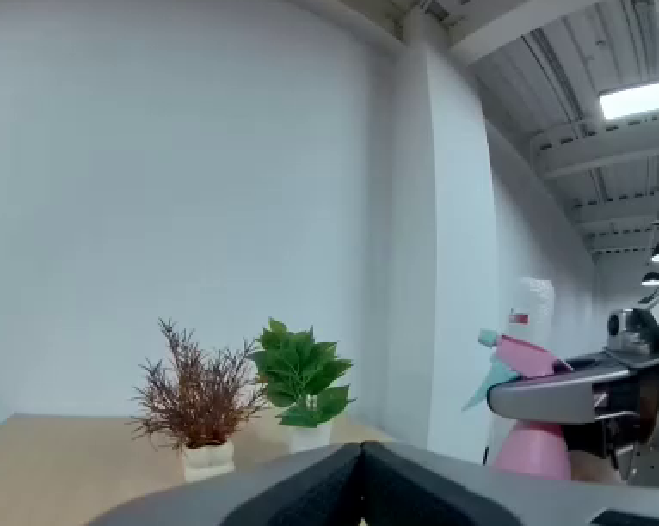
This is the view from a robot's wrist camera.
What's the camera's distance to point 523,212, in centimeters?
195.1 cm
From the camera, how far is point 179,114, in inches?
34.1 in
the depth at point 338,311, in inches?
40.7 in
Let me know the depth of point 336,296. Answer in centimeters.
104.1 cm
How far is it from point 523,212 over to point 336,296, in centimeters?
200.7 cm
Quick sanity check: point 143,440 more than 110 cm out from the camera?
No
